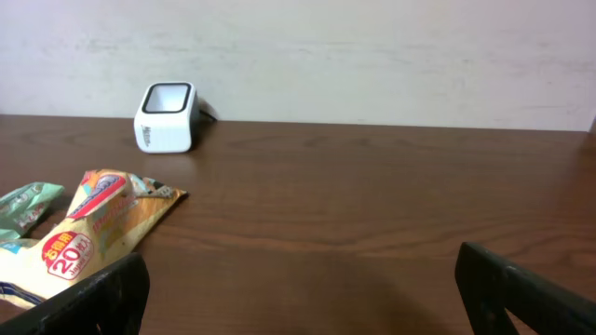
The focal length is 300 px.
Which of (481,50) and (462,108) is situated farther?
(462,108)

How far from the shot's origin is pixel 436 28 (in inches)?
20.11

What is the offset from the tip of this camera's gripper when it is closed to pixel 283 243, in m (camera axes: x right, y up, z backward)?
(-0.013, -0.049, -0.233)

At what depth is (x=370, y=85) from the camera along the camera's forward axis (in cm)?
56.5

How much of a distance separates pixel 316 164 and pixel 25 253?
13.67 inches

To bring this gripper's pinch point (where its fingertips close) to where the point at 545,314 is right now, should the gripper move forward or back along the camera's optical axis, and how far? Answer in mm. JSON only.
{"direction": "back", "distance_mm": 33}

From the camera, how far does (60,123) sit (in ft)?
1.968

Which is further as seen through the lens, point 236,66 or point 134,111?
point 134,111

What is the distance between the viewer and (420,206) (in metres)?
0.386

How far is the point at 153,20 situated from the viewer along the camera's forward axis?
528 mm

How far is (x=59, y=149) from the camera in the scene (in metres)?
0.504

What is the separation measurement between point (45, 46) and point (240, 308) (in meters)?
0.623

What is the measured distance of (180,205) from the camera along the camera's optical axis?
382mm

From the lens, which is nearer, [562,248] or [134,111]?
[562,248]

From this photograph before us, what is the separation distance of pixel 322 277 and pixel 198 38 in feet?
1.521

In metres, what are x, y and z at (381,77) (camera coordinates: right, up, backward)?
(0.159, 0.164, -0.557)

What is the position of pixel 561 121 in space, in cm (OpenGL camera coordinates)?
(51.6, 8.7, -58.1)

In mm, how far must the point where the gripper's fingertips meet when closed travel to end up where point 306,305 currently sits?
191

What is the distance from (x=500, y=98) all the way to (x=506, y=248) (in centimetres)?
36.3

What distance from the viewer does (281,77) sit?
1.861 feet

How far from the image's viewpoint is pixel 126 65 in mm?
571

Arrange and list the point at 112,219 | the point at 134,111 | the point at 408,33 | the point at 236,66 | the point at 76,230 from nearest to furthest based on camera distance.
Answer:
the point at 76,230 < the point at 112,219 < the point at 408,33 < the point at 236,66 < the point at 134,111

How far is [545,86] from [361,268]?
0.527 metres

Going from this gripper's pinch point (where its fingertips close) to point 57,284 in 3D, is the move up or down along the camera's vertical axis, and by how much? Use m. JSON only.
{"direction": "down", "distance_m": 0.050}

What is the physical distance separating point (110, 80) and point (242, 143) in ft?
1.000

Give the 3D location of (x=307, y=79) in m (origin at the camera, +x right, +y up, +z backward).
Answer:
(0.023, 0.162, -0.566)

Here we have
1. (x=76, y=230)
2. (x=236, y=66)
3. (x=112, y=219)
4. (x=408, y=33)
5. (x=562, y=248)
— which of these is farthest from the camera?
(x=236, y=66)
